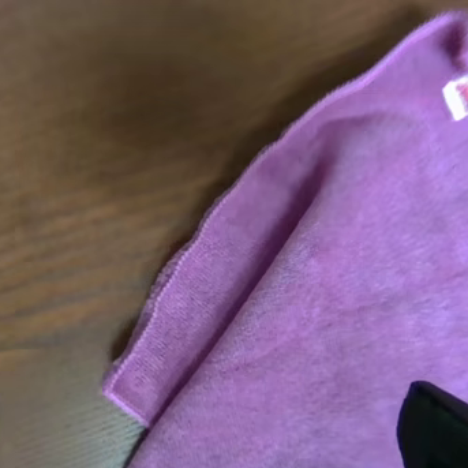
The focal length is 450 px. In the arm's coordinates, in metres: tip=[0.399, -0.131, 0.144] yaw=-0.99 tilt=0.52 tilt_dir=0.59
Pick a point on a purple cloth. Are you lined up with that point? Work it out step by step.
Purple cloth: pixel (388, 266)
Going straight down, the gripper lands at: (193, 325)
Gap right in the image ≈ 0.111 m
Gap up in the image ≈ 0.034 m
Image right, in the arm's axes = (cos(yaw), sin(yaw)) = (cos(-0.99), sin(-0.99)) = (0.549, -0.836)
Image up, in the arm's axes = (-sin(yaw), cos(yaw)) = (0.836, 0.549)
Move = gap right × image right + gap up × image up = 0.111 × (0.549, -0.836) + 0.034 × (0.836, 0.549) = (0.089, -0.074) m
Goal = tip + move = (0.399, -0.131) + (0.089, -0.074) = (0.488, -0.205) m
Distance to move = √(0.089² + (-0.074)²) = 0.116 m
Lined up (within 0.02 m)? 0.116 ≥ 0.02, so no
